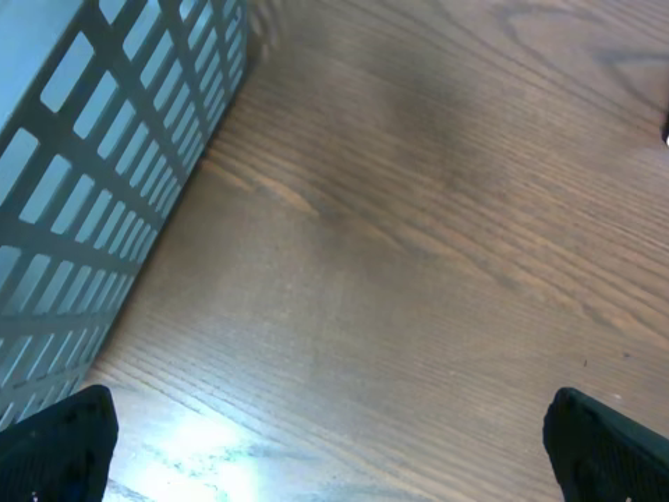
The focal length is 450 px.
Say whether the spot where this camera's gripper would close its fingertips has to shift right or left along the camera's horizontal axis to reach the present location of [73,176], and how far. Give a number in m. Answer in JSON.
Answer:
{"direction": "left", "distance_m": 0.098}

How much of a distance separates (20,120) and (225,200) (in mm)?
255

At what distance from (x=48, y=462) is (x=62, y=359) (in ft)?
0.69

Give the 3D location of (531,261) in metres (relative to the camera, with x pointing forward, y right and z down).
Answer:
(0.397, 0.172, 0.009)

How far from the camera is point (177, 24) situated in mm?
201

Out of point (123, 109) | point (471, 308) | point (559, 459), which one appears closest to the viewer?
point (559, 459)

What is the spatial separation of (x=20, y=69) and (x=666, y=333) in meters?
0.48

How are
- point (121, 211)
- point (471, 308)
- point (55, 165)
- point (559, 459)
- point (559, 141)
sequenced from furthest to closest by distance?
point (559, 141)
point (471, 308)
point (121, 211)
point (55, 165)
point (559, 459)

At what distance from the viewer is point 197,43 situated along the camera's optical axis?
0.23 m

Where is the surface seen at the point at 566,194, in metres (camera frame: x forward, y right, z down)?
(0.410, 0.210, -0.051)

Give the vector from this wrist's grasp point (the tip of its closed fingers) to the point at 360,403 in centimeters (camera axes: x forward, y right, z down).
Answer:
(26.8, 2.3, 8.9)

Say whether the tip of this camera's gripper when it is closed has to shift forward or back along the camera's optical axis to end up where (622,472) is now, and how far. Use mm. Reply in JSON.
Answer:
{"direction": "back", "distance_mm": 22}

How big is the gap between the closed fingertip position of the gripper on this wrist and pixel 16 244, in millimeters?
130

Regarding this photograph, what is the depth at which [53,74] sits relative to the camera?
0.14 m

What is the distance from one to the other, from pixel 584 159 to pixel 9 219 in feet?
1.44

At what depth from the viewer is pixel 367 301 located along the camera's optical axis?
0.38 m

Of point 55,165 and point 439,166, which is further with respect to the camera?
point 439,166

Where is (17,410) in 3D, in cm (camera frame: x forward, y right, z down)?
(22.2, -15.9, 8.0)

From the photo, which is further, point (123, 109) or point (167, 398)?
point (167, 398)

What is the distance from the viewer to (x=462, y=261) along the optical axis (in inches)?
15.38

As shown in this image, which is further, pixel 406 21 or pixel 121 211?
pixel 406 21

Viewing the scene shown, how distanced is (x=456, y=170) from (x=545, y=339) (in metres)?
0.16

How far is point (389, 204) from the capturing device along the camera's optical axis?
392 mm

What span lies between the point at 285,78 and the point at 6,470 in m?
0.38

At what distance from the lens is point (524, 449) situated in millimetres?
369

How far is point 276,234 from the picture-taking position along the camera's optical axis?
37.8 centimetres

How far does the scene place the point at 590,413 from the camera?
3.25 inches
